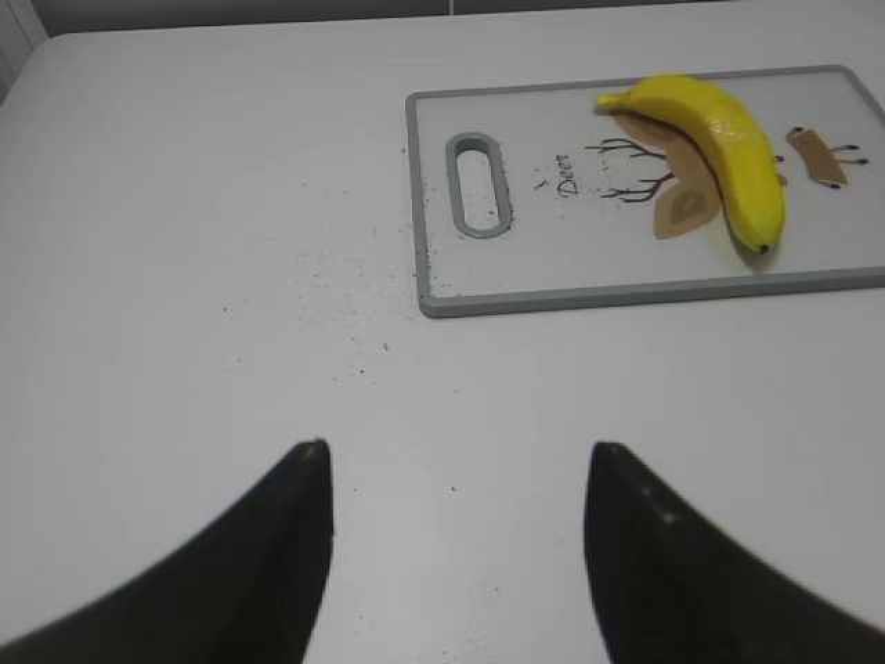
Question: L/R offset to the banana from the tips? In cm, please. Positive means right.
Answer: +18.3

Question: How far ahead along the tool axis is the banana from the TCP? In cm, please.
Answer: 35.4

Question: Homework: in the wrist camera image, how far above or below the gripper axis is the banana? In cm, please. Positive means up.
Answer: +1.9

